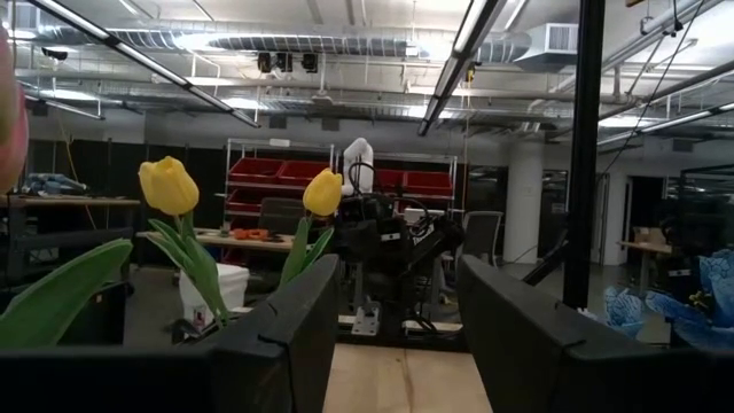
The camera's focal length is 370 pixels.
Q: If I'm looking through this camera, how far away is pixel (424, 118)?
A: around 16.1 feet
Q: From where this photo was taken, how far away is pixel (450, 115)?
A: around 16.3 feet
Q: Is pixel (296, 301) more distant from the camera than 0.2 feet?
A: yes
Q: Pixel (218, 85) is how far from pixel (450, 115)?
A: around 9.8 feet
Q: Guess how far pixel (668, 244) is from the lens.
A: around 15.7 feet
Q: Quick check: how far is pixel (296, 301) from pixel (291, 235)?
A: around 10.8 feet
